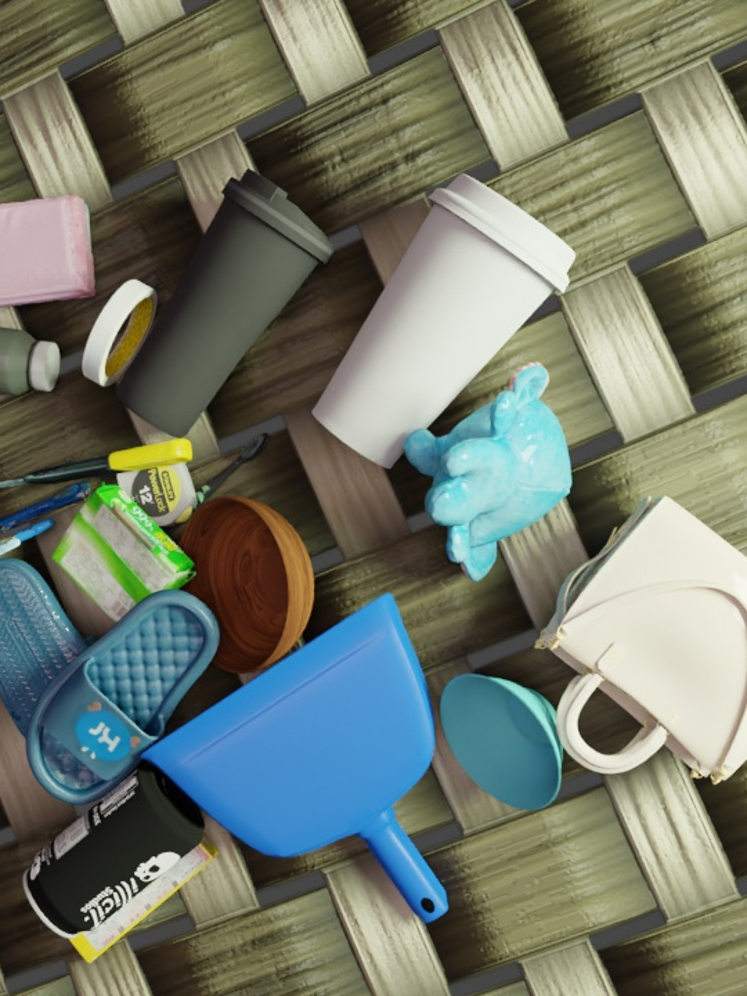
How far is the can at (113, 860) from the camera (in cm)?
106.9
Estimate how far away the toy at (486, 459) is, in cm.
99.7
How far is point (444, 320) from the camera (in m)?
0.96
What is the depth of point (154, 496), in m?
1.11
